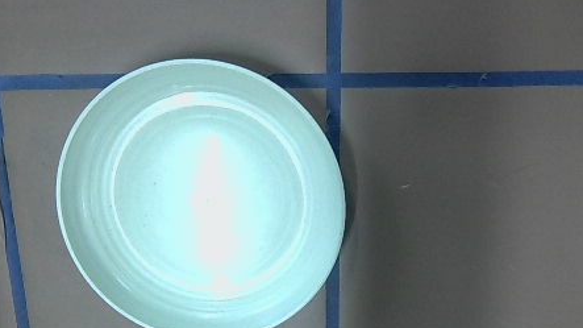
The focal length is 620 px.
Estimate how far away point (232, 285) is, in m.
0.448
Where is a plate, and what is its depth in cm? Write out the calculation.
Location: (202, 187)
Edges: (57, 200), (344, 200)
Apparent size = 344 − 57 = 287 px
True size ≈ 19.6 cm
Depth = focal length × true size ÷ apparent size = 620 × 19.6 ÷ 287 = 42.3 cm
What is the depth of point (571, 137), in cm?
41.6
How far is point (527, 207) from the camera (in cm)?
43.0
